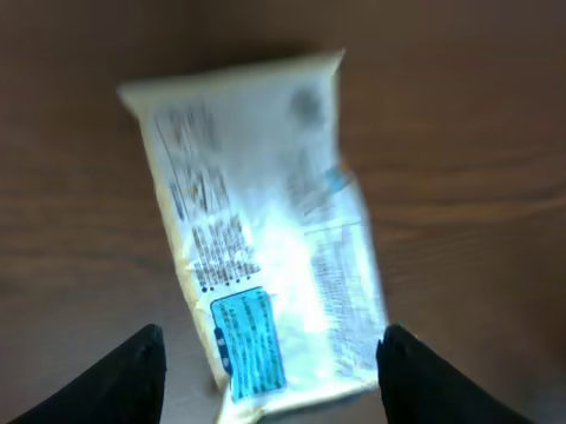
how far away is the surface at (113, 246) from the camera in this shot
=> The depth is 23.0 centimetres.
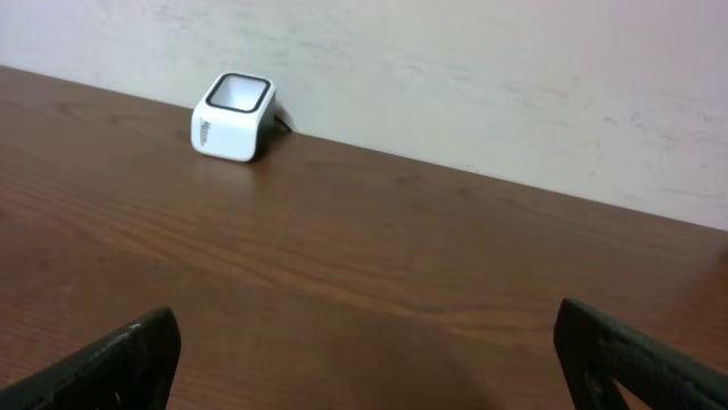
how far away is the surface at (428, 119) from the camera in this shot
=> The depth is 58.7 centimetres.
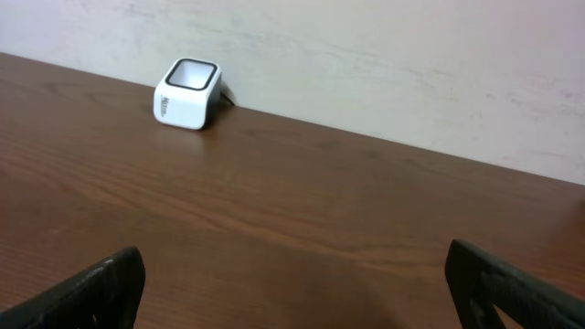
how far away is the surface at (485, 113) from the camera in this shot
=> The depth is 56.3 centimetres.
